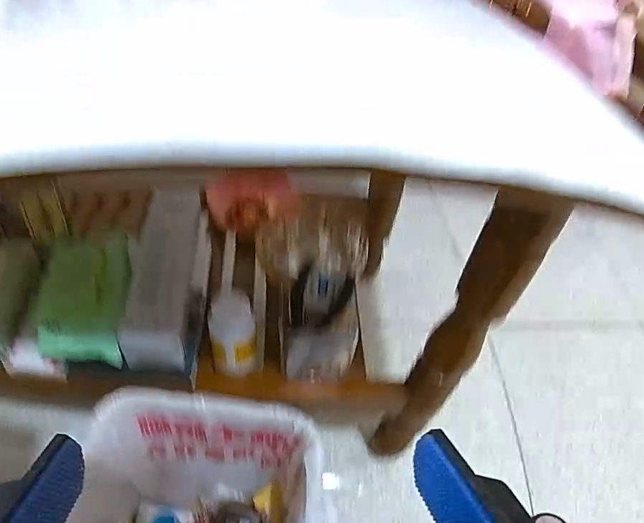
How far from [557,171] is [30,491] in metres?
0.24

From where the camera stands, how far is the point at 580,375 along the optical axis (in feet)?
2.46

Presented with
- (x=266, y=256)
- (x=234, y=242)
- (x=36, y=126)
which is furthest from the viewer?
(x=234, y=242)

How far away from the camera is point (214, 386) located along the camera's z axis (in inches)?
18.11

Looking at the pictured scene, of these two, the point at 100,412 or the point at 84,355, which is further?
the point at 84,355

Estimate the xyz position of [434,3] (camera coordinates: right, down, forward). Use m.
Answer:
(0.136, -0.293, 0.428)

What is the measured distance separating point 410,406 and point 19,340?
0.48 metres

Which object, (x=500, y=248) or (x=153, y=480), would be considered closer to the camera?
(x=500, y=248)

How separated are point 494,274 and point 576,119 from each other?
0.464 feet

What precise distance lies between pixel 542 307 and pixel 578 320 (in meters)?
0.10

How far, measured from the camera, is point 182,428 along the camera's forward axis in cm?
41.1

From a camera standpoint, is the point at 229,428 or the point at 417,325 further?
the point at 417,325

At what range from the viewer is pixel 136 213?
647 millimetres

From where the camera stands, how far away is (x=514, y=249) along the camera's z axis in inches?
12.33

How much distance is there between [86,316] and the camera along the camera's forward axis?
0.43 m

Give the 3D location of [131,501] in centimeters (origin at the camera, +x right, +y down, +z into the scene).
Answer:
(-20.1, 25.8, 39.6)

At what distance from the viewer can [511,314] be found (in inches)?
32.57

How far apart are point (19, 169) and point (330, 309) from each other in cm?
35.0

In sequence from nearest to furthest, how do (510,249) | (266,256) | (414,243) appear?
(510,249) < (266,256) < (414,243)

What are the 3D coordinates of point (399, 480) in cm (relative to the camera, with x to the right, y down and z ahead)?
(12.1, 30.9, 57.8)

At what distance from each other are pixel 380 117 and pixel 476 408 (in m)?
0.61

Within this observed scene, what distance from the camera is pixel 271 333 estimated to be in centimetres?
52.4

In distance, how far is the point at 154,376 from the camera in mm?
441
